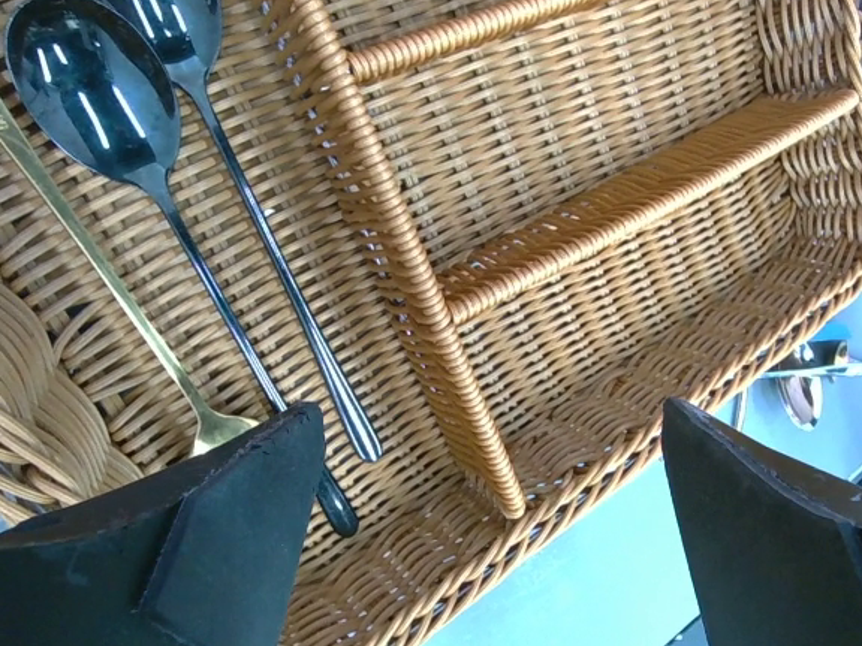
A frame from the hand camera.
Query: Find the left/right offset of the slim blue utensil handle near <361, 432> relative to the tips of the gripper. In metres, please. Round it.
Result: Left by 0.05m
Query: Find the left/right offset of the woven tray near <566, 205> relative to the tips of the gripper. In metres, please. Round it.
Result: Right by 0.03m
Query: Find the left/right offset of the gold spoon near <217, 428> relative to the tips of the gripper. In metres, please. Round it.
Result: Left by 0.10m
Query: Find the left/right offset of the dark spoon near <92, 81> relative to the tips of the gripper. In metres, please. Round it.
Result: Left by 0.11m
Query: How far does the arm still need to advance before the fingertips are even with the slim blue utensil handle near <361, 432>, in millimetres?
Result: 44mm
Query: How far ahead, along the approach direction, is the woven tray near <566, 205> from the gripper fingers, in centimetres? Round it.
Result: 14cm
